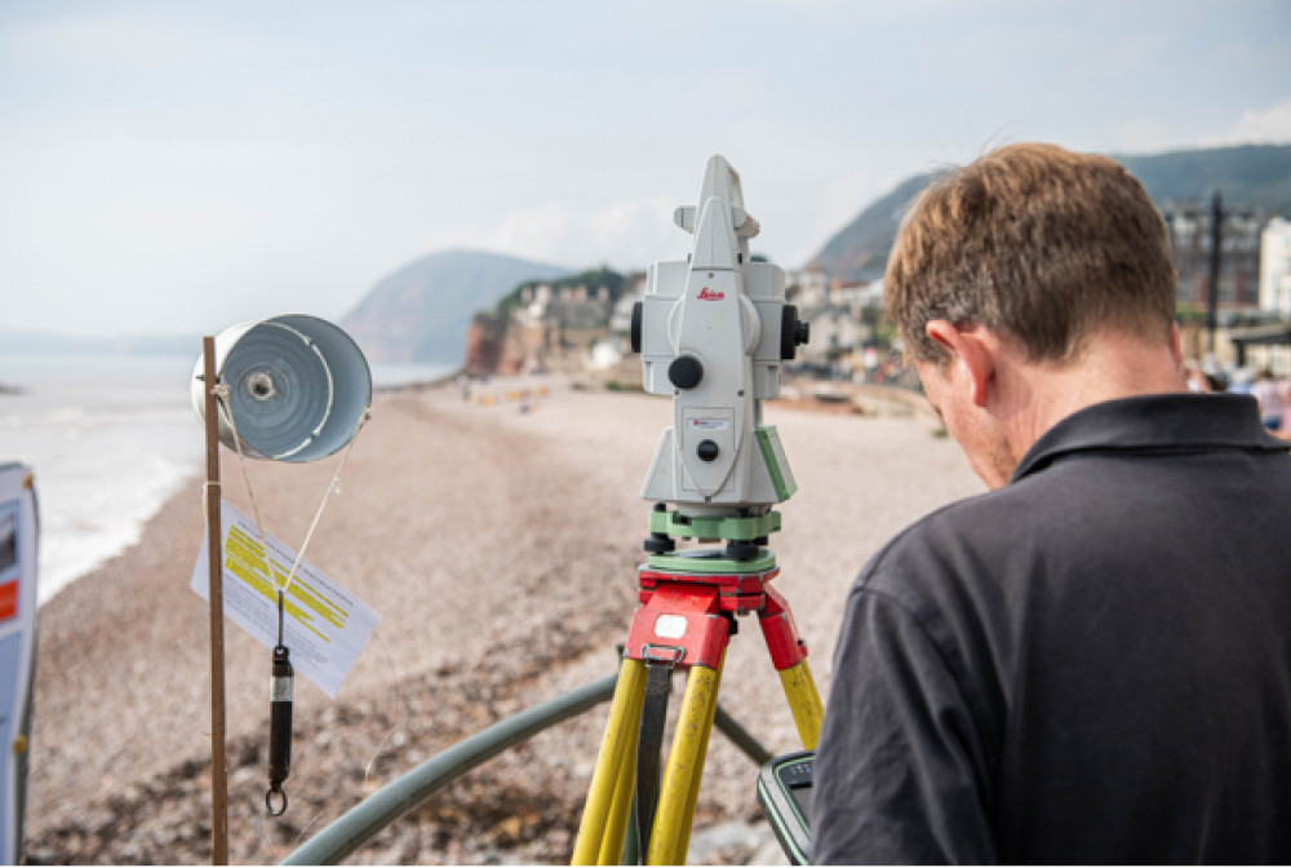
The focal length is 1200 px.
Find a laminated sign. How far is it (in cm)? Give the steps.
Location: (305, 605)
Edge pixels: (204, 540), (356, 659)
Apparent size = √((356 - 204)² + (659 - 540)²) = 193 px
Actual size ≈ 23.1 cm
Depth = focal length · actual size / apparent size = 1200 · 23.1 / 193 = 143.6 cm
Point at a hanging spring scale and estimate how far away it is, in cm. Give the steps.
Location: (280, 721)
Edge pixels: (278, 814), (280, 589)
Apparent size = √((280 - 278)² + (814 - 589)²) = 225 px
Actual size ≈ 25.9 cm
Depth = focal length · actual size / apparent size = 1200 · 25.9 / 225 = 138.1 cm
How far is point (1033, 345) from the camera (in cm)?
107.3
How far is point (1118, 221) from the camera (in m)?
1.067
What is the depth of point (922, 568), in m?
0.973
